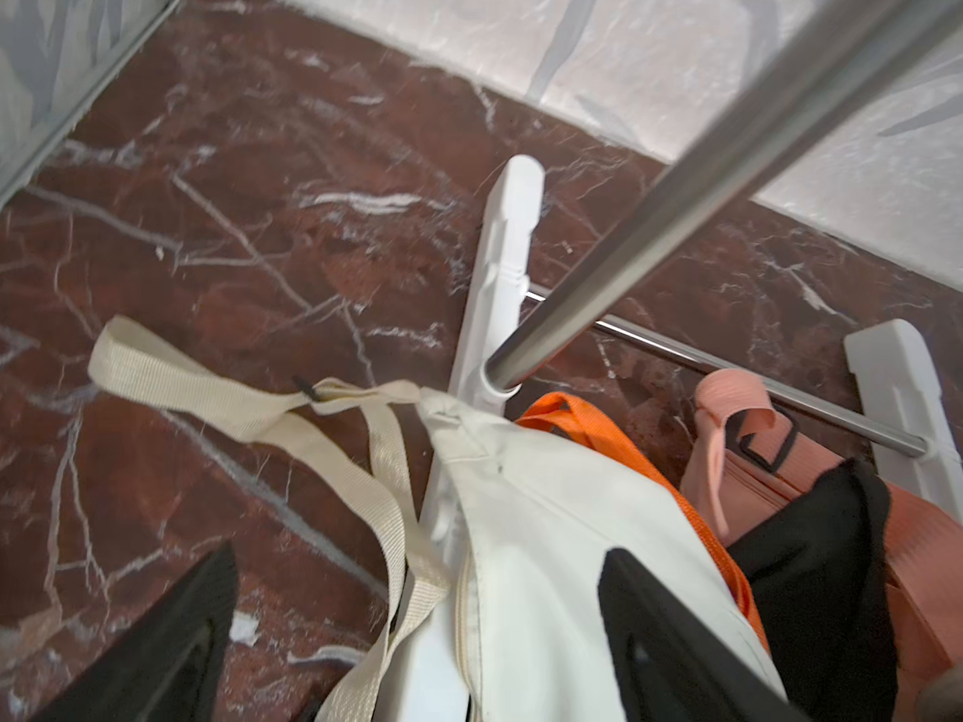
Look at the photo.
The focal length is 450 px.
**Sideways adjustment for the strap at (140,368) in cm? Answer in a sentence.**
My estimate is 14.8 cm to the left.

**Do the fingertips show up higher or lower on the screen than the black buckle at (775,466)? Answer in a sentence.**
The fingertips are lower in the photo.

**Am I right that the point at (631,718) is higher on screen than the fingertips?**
No.

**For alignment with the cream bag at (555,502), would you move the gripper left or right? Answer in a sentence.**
The answer is right.

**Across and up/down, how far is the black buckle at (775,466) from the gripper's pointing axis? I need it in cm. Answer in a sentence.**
The gripper should go 26.1 cm to the right and 15.0 cm down.

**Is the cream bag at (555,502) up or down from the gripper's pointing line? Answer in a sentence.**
For pointing at the cream bag at (555,502), the required vertical shift in the end effector's frame is down.

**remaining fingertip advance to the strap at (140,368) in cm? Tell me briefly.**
14.2 cm ahead.

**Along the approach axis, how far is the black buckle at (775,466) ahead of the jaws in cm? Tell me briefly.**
18.4 cm.

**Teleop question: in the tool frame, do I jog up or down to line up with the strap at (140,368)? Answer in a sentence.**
To aim directly at the strap at (140,368), the end effector must shift, in its own frame, down.

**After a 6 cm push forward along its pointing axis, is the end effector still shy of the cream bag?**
Yes

